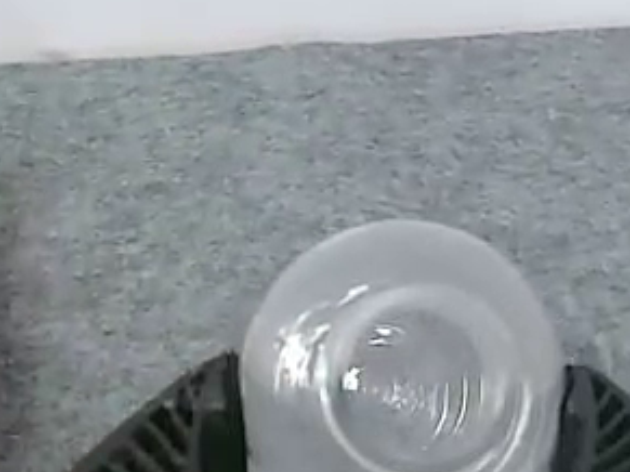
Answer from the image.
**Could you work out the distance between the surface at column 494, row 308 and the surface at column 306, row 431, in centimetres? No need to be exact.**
Looks like 3 centimetres.

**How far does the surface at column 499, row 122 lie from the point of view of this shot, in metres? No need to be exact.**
The camera is 0.44 metres from the surface at column 499, row 122.

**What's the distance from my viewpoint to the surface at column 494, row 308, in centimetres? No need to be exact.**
It's 13 centimetres away.

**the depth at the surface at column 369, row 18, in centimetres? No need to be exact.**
About 49 centimetres from the camera.

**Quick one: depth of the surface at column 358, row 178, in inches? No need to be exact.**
Roughly 16 inches.

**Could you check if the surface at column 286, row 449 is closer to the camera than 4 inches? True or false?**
False.

